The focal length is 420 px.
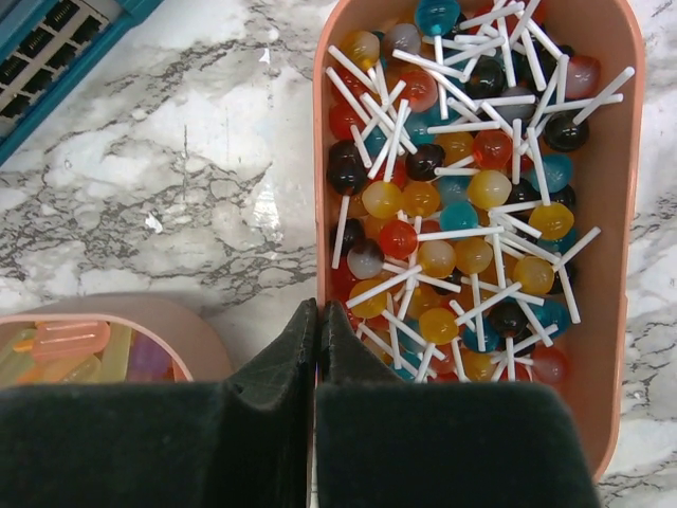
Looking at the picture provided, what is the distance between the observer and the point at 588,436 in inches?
5.79

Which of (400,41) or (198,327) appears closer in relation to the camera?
(400,41)

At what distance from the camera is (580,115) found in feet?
0.460

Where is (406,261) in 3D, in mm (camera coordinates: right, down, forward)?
(25, 2, 159)

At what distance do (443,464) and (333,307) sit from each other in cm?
10.7

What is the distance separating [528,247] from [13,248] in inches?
8.71

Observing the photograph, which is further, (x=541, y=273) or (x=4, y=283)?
(x=4, y=283)

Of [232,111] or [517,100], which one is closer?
[517,100]

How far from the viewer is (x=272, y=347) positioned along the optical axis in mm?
100

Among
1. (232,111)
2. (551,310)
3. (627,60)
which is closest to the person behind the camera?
(627,60)

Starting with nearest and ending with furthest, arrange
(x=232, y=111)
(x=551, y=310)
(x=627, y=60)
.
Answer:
(x=627, y=60) < (x=551, y=310) < (x=232, y=111)

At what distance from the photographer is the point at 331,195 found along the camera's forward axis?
0.155m

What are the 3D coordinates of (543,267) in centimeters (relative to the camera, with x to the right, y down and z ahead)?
(7.4, 0.4, 15.1)

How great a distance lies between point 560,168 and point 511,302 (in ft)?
0.169

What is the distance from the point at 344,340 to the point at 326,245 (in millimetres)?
48

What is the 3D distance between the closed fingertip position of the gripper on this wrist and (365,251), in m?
0.027

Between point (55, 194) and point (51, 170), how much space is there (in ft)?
0.034

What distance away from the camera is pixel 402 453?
30 mm

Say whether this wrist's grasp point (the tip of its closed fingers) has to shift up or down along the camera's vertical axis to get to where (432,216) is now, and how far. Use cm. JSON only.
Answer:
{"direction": "up", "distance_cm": 3.5}

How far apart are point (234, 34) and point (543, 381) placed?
0.616ft

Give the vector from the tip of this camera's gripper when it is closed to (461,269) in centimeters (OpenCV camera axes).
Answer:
(5.1, -1.5, 0.7)

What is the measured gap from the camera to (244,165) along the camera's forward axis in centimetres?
17.8

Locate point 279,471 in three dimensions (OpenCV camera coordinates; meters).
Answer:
(-0.008, 0.029, 0.056)

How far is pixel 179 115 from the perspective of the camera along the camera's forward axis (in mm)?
177

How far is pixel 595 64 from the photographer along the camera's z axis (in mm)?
140

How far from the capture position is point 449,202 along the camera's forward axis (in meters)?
0.156

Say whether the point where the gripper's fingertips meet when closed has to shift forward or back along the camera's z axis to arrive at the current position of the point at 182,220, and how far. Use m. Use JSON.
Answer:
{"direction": "forward", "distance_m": 0.033}
